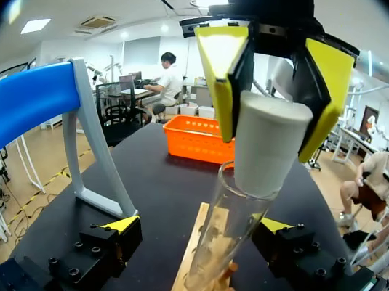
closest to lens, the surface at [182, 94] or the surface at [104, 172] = surface at [104, 172]
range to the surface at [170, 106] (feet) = 8.1
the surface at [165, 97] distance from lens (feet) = 7.7
